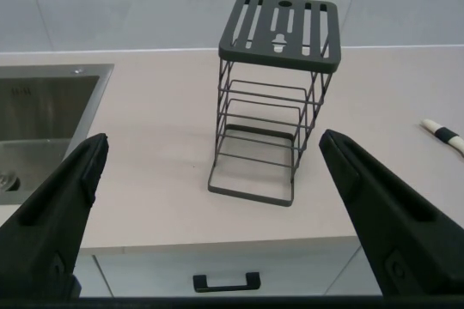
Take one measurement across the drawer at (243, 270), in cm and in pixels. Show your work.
Actual span ≈ 35.0 cm
Endpoints: (106, 278), (344, 265)
Span in the image = sqrt((344 - 106)^2 + (278 - 265)^2) = 238 px
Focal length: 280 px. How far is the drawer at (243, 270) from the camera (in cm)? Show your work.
Distance from the camera = focal length * actual span / span in the image = 280 * 35.0 / 238 = 41.2 cm
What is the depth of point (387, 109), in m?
0.535
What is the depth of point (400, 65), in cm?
69.1
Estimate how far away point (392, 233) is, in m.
0.083
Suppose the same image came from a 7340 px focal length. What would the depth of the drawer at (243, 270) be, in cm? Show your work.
Distance from the camera = focal length * actual span / span in the image = 7340 * 35.0 / 238 = 1079.4 cm
